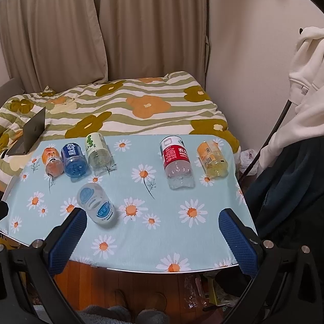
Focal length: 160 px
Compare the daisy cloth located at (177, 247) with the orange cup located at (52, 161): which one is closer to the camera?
daisy cloth
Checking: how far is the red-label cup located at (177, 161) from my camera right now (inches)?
14.0
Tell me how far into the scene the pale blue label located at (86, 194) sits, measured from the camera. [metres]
0.281
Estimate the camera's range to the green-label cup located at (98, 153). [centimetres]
39.2
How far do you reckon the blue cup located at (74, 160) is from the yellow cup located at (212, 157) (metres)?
0.346
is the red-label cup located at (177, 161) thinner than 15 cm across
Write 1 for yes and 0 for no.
1
